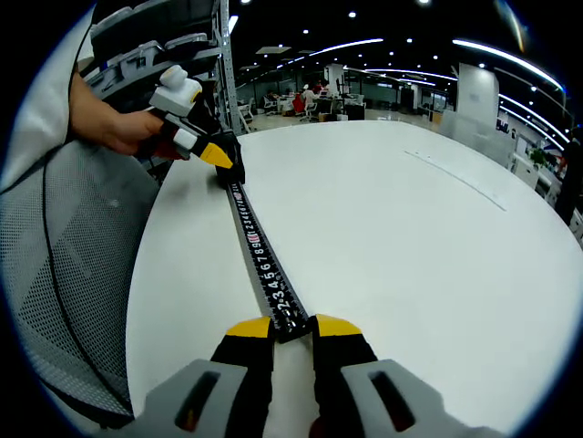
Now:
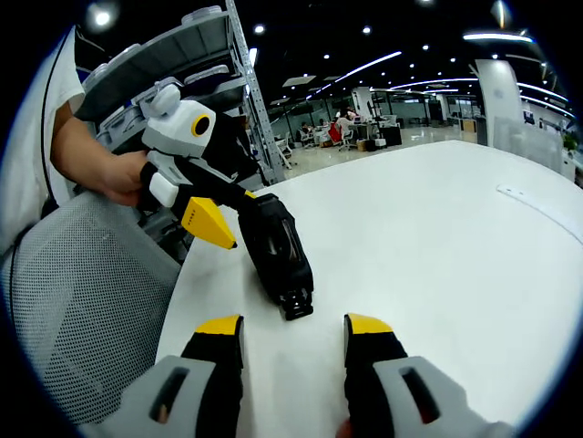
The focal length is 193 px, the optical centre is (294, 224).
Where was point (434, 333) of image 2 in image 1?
[308, 202]
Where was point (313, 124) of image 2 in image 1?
[279, 93]
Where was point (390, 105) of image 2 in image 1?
[361, 85]
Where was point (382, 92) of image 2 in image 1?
[355, 72]
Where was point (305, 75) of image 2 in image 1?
[280, 45]
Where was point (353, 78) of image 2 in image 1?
[329, 54]
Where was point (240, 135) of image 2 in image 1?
[207, 98]
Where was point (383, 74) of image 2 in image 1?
[360, 56]
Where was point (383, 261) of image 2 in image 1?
[289, 174]
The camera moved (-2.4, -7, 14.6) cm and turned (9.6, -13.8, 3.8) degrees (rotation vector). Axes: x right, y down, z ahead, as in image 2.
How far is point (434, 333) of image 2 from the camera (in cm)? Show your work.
In image 1: (308, 202)
Lens distortion: too large to triangulate
Depth: about 9.6 cm
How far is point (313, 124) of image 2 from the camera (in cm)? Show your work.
In image 1: (279, 93)
Lens distortion: too large to triangulate
Depth: about 544.5 cm
